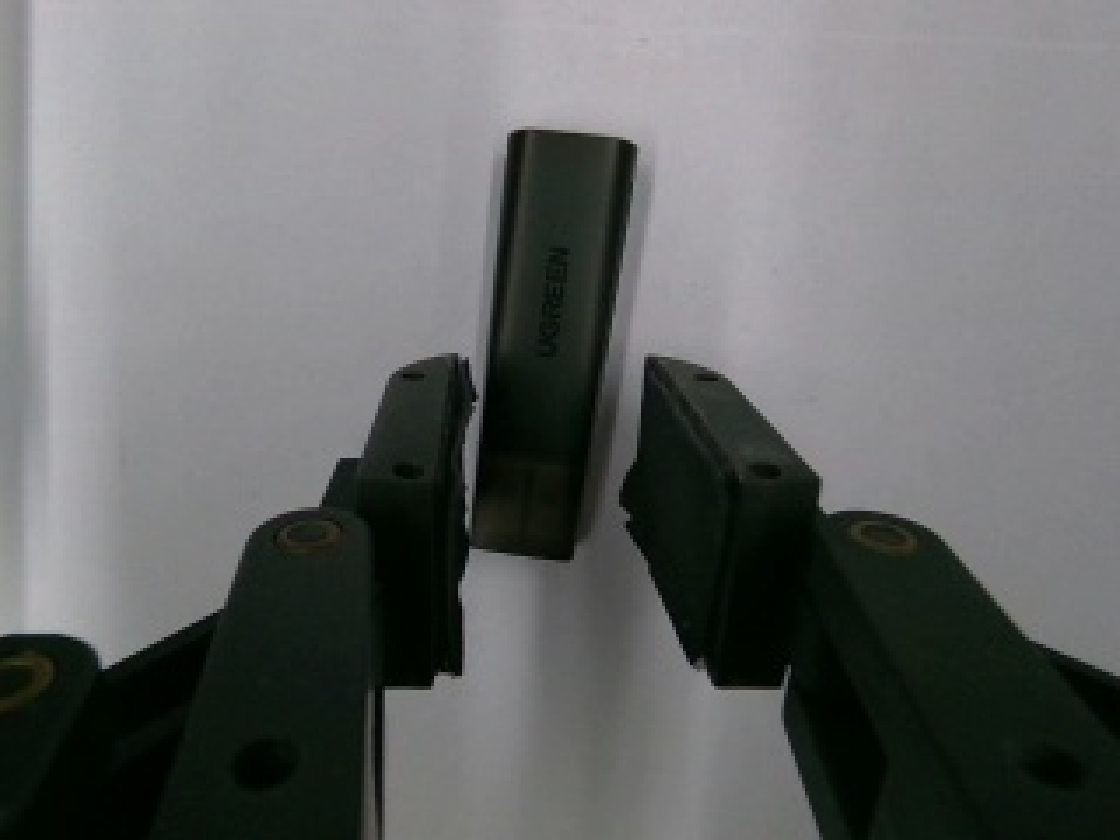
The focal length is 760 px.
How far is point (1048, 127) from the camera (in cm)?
11.0
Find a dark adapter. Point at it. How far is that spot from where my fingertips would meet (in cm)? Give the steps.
Where the fingertips would meet: pixel (568, 433), depth ≈ 11.2 cm
Dark adapter: pixel (554, 344), depth ≈ 10.8 cm
Forward = object depth − fingertip depth = 10.8 − 11.2 = -0.4 cm
Right of the fingertips ≈ -0.2 cm
Down from the fingertips ≈ -1.3 cm
Straight-line distance = √(forward² + right² + down²) = √((-0.4)² + (-0.2)² + (-1.3)²) = 1.4 cm
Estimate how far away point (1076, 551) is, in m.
0.115
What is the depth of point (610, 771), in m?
0.124
